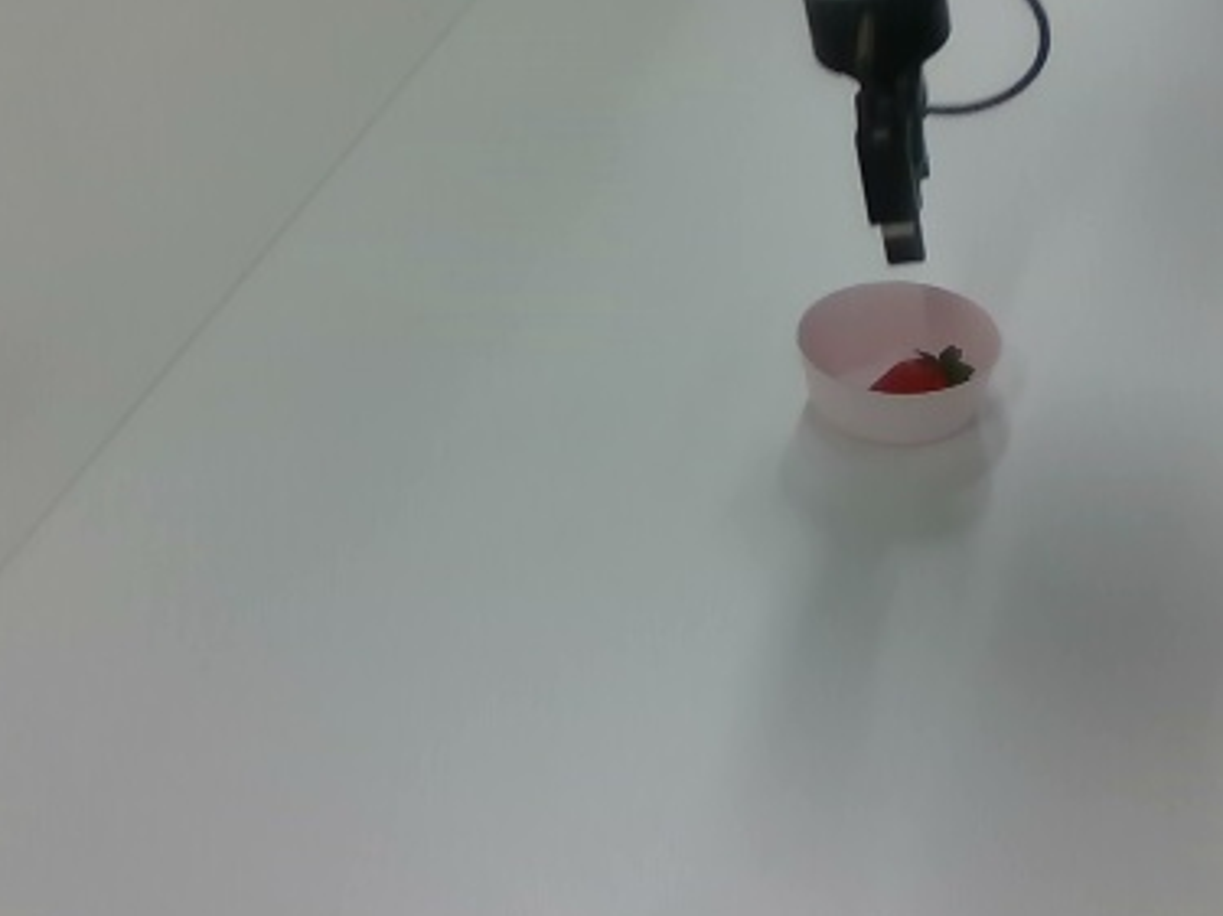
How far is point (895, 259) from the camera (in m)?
1.111
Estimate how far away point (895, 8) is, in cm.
103.1
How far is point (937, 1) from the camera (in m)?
1.047
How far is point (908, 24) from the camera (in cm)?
103.9
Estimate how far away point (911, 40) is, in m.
1.045
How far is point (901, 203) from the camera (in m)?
1.074
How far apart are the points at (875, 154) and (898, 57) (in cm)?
5.3
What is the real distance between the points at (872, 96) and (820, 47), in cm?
3.8
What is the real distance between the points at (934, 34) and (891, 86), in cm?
3.4
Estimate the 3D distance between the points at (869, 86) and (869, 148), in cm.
3.7
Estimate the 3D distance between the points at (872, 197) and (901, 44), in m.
0.082
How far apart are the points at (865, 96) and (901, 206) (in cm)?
6.3
